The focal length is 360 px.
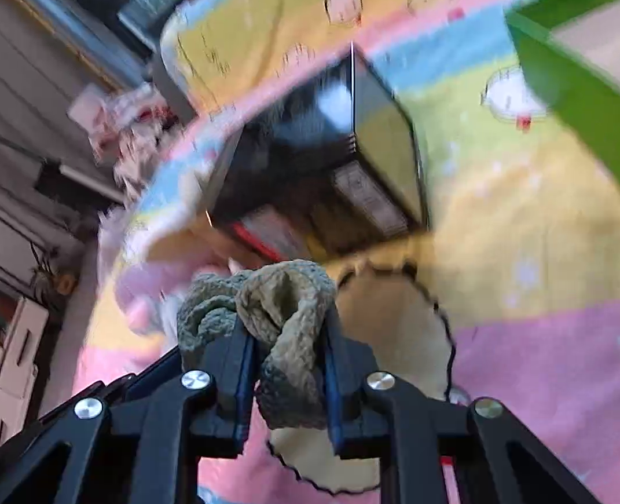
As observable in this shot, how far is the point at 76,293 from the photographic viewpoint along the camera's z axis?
6.230ft

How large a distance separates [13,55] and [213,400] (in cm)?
163.3

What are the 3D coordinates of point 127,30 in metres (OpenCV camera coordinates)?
(-0.731, -0.883, 1.091)

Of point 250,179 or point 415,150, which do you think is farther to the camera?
point 415,150

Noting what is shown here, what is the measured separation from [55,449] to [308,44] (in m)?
0.621

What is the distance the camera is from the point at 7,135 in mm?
1220

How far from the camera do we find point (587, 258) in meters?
0.148

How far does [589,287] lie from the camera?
14.1 cm

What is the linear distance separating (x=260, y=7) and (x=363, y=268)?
51.6 cm

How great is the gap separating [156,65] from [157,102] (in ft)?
0.330

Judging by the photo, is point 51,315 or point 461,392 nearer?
point 461,392

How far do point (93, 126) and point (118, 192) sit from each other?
649 millimetres

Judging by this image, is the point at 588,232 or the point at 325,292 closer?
the point at 325,292

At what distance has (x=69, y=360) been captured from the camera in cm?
152.9

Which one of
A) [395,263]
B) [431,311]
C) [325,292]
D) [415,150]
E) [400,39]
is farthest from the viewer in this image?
[400,39]

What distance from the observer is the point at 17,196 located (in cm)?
170.9

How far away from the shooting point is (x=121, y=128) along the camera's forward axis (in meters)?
0.695

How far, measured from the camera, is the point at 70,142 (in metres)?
1.308

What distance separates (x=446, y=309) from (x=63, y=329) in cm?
227.1

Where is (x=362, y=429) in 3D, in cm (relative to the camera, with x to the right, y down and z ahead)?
(1.2, 3.8, 7.0)

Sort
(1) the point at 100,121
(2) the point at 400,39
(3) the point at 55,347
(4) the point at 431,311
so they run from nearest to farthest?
1. (4) the point at 431,311
2. (2) the point at 400,39
3. (1) the point at 100,121
4. (3) the point at 55,347

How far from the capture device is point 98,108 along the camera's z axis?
27.32 inches

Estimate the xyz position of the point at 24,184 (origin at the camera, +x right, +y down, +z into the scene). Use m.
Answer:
(-1.755, -0.380, 1.640)
